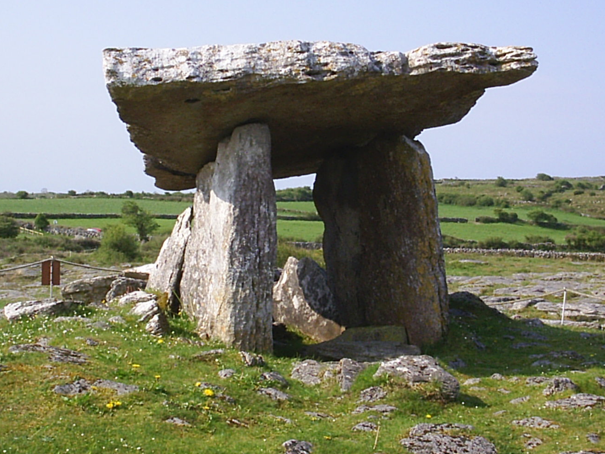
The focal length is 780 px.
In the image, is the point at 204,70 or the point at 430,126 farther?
the point at 430,126

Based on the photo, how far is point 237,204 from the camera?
15.4 m

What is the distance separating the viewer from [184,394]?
1170 cm

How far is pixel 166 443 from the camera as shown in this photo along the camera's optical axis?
9.82 meters

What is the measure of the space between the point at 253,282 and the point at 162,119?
3.76 metres

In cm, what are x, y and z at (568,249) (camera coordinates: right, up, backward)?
(1808, -150, -5410)

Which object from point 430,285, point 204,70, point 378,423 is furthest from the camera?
point 430,285

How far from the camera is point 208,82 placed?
45.4ft

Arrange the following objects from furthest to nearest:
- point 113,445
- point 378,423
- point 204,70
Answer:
point 204,70 > point 378,423 > point 113,445

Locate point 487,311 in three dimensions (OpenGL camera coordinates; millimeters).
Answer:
(4862, -2216, -20878)

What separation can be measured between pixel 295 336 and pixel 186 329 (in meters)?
3.42

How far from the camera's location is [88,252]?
170ft

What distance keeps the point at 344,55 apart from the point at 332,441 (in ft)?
23.1

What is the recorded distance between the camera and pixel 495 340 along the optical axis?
716 inches

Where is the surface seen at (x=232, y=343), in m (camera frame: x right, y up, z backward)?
(-1.35, -2.22, -14.91)

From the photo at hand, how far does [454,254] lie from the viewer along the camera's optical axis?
51.2m

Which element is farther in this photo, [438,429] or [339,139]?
[339,139]

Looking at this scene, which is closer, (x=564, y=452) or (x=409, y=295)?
(x=564, y=452)

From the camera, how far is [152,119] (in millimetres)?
15557

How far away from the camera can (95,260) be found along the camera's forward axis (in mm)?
42098

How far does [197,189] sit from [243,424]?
8.76 meters

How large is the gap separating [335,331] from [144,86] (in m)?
7.60

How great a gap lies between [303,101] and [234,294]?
4.01 metres
